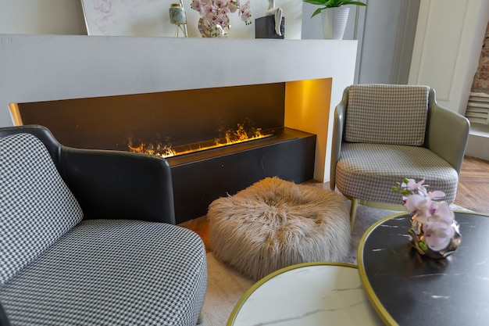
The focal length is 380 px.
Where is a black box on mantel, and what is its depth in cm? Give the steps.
Location: (268, 27)
Edge pixels: (255, 27), (284, 28)
Apparent span = √((284 - 255)² + (28 - 27)²) = 29 px
Actual span ≈ 14.2 cm
Depth = focal length · actual span / apparent span = 380 · 14.2 / 29 = 186.1 cm
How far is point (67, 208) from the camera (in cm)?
111.3
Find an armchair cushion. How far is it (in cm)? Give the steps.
Location: (389, 170)
Edge pixels: (336, 170), (458, 174)
Apparent span = √((458 - 336)² + (174 - 170)²) = 122 px
Actual span ≈ 51.0 cm
Depth = focal length · actual span / apparent span = 380 · 51.0 / 122 = 158.9 cm
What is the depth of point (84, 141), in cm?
170.9
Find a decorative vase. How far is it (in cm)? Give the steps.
Location: (422, 244)
Edge pixels: (408, 233), (458, 245)
Apparent span = √((458 - 408)² + (245 - 233)²) = 51 px
Actual span ≈ 13.7 cm
Depth = focal length · actual span / apparent span = 380 · 13.7 / 51 = 102.1 cm
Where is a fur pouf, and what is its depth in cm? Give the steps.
Location: (279, 227)
Edge pixels: (210, 232), (349, 221)
Apparent span = √((349 - 210)² + (232 - 221)²) = 139 px
Actual span ≈ 52.3 cm
Depth = focal length · actual span / apparent span = 380 · 52.3 / 139 = 143.0 cm
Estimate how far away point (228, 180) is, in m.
1.898
